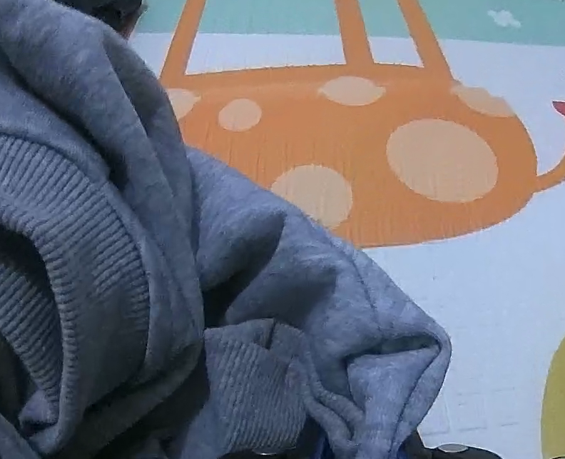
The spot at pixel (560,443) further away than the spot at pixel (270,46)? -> no
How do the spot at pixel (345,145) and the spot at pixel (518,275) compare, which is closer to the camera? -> the spot at pixel (518,275)
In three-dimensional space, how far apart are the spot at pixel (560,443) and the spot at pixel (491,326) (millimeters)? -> around 68 mm
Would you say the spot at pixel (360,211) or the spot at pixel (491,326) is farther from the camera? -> the spot at pixel (360,211)
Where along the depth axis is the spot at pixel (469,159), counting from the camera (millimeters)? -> around 324 mm
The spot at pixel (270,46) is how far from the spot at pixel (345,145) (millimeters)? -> around 158 mm
